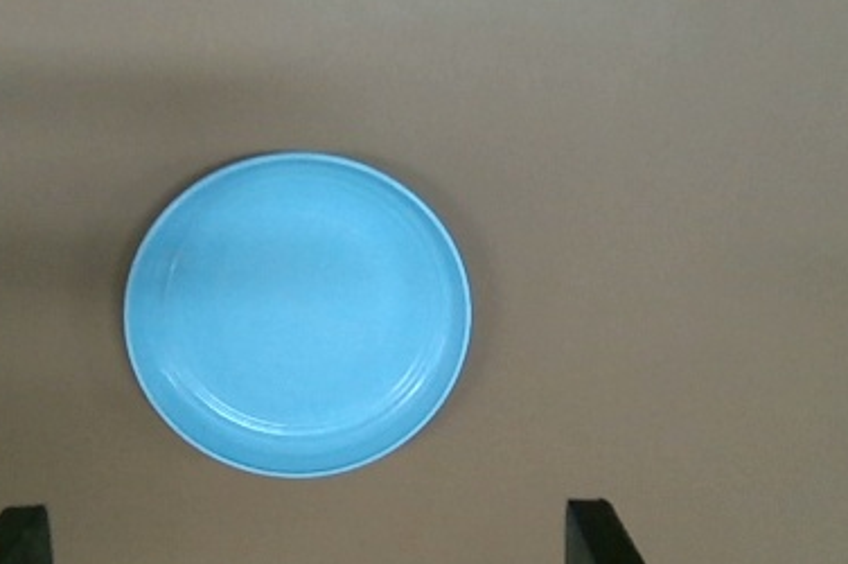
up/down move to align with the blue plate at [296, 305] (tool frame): Down by 47mm
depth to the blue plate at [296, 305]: 521mm
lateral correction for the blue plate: Left by 29mm
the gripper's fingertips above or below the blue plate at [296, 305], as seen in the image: Below
